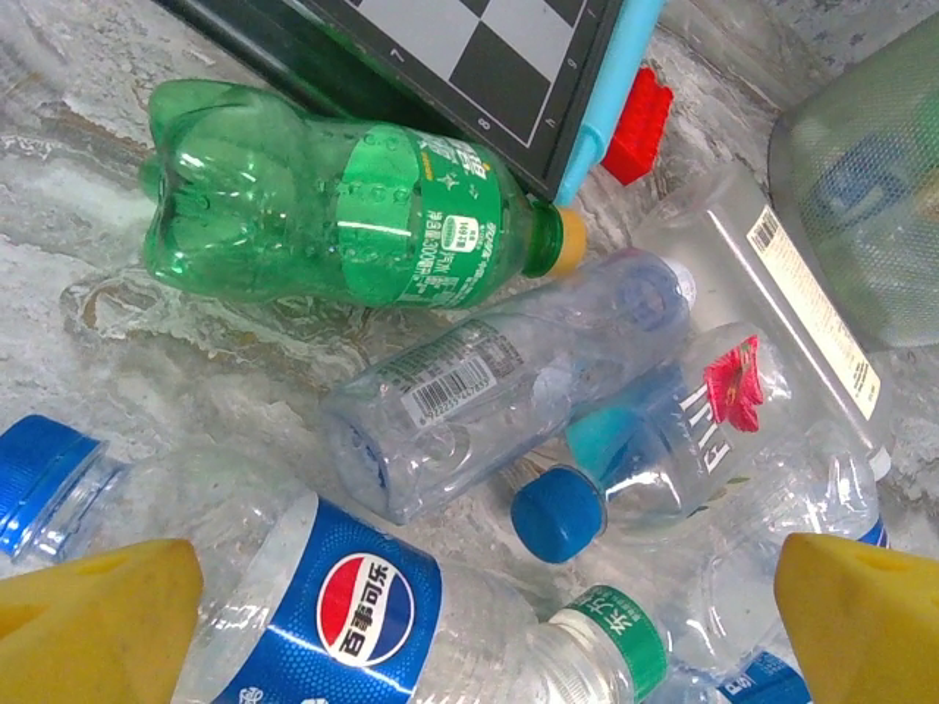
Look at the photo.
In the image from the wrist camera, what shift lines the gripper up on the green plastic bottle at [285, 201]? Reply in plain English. Shift it 0.053 m to the left and 0.042 m up.
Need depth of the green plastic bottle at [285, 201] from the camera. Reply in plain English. Its depth is about 0.153 m.
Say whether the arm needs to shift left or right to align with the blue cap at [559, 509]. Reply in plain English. Right, that's it.
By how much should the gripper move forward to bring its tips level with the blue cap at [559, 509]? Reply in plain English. Something like 0.091 m.
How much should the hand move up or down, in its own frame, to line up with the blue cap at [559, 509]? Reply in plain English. The up/down offset of the blue cap at [559, 509] from the tool axis, in gripper coordinates, is 0.066 m down.
